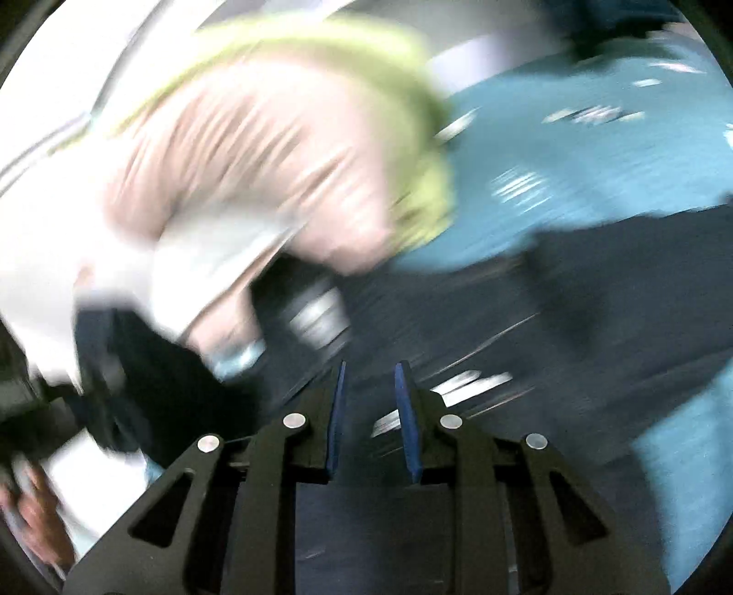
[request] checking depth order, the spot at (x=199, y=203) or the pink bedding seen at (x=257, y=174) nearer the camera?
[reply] The pink bedding seen at (x=257, y=174).
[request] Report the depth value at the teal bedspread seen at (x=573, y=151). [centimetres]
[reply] About 28.8 cm.
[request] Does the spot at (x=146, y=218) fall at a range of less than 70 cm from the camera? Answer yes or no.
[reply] Yes.
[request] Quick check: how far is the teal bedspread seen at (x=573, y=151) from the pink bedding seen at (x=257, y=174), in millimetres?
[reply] About 434 mm.
